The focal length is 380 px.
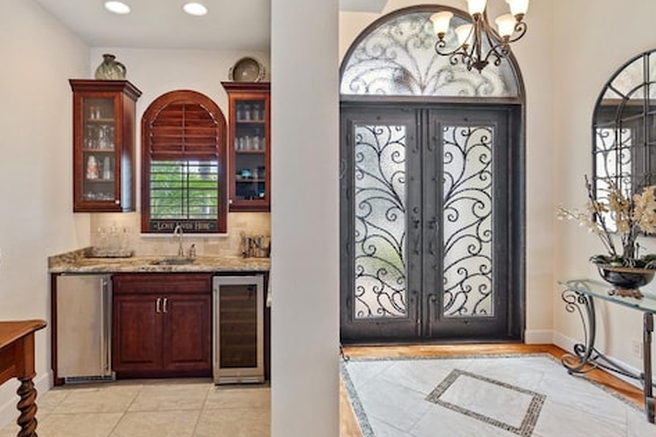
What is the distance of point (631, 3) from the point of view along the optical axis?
9.96 ft

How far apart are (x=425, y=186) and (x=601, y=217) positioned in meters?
1.38

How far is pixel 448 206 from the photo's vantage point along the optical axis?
391 centimetres

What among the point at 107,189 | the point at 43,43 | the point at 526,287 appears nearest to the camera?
the point at 43,43

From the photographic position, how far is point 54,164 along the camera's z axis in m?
2.93

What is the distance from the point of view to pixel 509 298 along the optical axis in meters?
4.02

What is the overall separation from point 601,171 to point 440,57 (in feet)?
5.54

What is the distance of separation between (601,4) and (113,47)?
4319 mm

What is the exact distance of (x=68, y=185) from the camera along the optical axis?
3155 millimetres

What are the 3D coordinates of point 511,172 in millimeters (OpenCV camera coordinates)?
(1786, -464, 3941)

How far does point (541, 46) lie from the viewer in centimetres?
381

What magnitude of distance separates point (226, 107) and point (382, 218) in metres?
1.86

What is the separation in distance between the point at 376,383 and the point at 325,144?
2.14 m

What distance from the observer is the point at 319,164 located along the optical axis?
1670 mm

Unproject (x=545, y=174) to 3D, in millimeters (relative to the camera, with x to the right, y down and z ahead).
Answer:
(2058, -437, 3839)

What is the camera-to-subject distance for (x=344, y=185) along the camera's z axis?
3.74 meters

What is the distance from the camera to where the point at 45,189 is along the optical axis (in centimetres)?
280

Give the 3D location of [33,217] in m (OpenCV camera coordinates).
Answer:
(-2.17, -0.01, 2.67)

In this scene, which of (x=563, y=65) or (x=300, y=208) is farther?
(x=563, y=65)

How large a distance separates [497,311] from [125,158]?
12.7ft

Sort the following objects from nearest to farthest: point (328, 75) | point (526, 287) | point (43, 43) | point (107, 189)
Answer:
point (328, 75) < point (43, 43) < point (107, 189) < point (526, 287)

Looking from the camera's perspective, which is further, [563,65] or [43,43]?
[563,65]

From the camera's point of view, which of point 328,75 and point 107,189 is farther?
point 107,189
